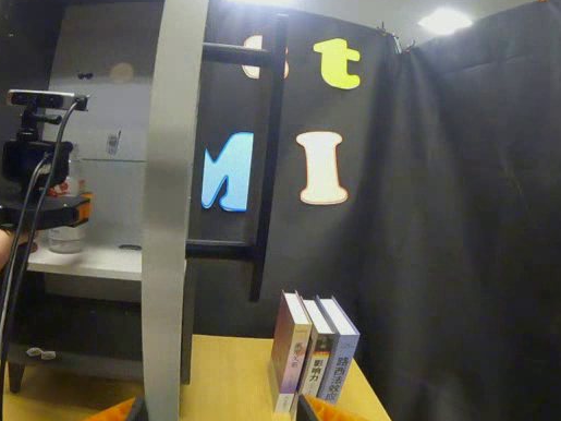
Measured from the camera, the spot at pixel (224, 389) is 62 centimetres away.
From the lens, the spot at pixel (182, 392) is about 58 centimetres away.
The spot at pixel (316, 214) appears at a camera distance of 113 centimetres.
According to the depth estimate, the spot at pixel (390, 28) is 131 centimetres from the camera.
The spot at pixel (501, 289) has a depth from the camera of 77 centimetres.
